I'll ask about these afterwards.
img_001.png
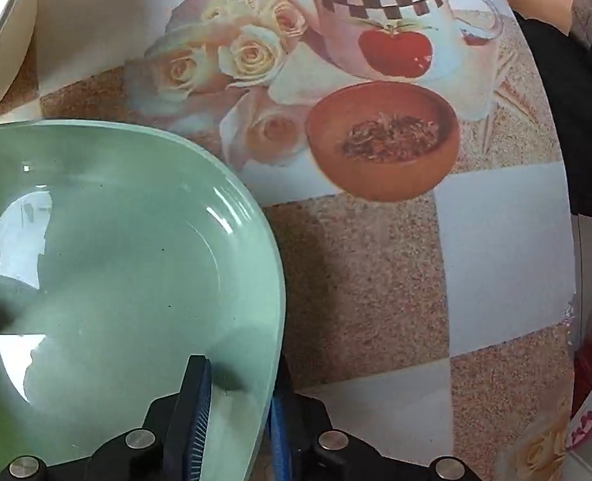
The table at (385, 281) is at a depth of 13.7 centimetres.
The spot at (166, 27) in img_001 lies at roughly 13.1 centimetres from the camera.
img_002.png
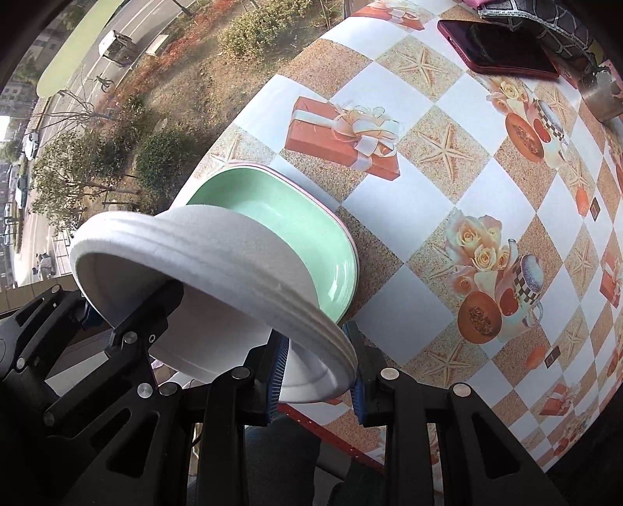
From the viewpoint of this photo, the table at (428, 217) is 18.0 centimetres away.
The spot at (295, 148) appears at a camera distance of 19.3 centimetres.
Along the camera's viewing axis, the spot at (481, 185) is 15.4 centimetres out.
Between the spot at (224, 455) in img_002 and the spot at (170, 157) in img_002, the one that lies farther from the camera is the spot at (170, 157) in img_002.
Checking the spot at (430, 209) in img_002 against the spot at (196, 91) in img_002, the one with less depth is the spot at (430, 209) in img_002.
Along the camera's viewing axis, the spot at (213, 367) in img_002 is 14.9 centimetres out.
